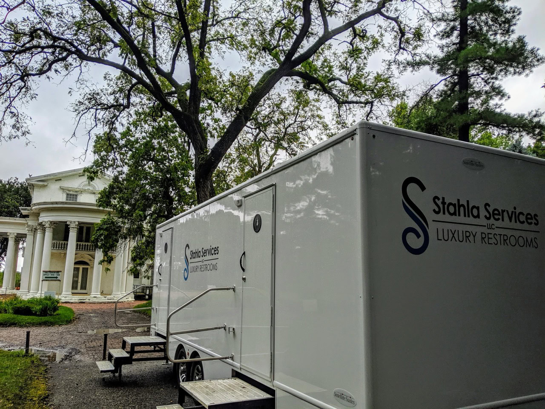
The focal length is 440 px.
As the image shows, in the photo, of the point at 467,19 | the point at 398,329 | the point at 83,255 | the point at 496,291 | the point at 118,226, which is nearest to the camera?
the point at 398,329

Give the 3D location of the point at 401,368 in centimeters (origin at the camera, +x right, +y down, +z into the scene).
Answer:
(87, 111, 298)

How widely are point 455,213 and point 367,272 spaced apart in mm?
1034

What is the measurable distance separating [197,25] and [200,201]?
18.2 ft

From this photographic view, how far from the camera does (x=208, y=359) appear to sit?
509 centimetres

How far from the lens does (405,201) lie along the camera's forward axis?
3.28 m

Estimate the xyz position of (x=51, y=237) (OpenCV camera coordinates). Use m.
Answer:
(-16.43, 2.42, 32.75)

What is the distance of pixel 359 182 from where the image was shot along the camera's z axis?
3.17 m

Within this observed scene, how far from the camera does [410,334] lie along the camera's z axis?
307 centimetres

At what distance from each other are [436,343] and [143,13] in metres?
14.1

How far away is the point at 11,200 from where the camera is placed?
4619cm

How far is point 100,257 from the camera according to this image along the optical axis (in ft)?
110

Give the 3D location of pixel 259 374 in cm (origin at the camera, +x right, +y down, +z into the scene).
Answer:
(-12, 167, 434)

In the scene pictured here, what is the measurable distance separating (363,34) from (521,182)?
13.7 meters

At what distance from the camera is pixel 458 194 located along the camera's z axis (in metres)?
3.56

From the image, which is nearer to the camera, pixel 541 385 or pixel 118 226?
pixel 541 385

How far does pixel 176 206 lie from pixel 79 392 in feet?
35.2

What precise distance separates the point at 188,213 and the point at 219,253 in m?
1.97

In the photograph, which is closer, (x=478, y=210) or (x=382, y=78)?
(x=478, y=210)

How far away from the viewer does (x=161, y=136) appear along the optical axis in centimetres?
1888

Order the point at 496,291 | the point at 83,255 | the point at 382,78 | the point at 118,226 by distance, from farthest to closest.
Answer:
the point at 83,255, the point at 118,226, the point at 382,78, the point at 496,291

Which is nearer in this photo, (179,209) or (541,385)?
(541,385)

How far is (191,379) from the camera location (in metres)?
6.50
